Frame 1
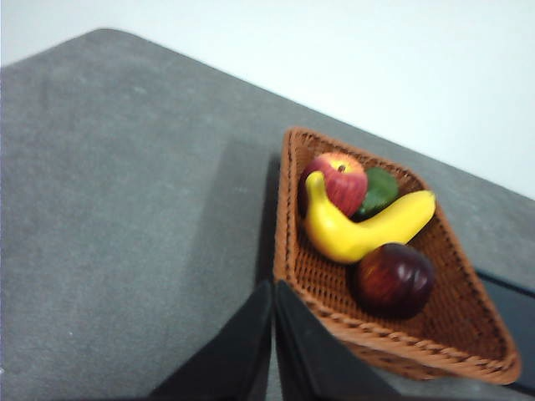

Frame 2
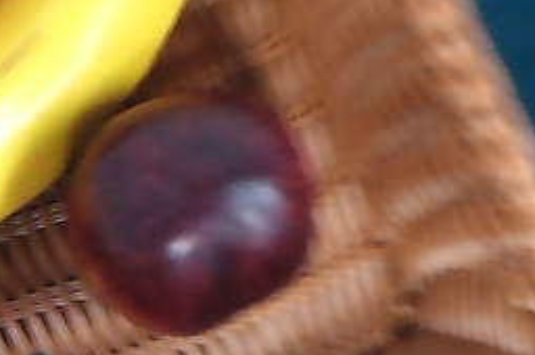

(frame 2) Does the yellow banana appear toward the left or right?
left
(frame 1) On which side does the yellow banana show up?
right
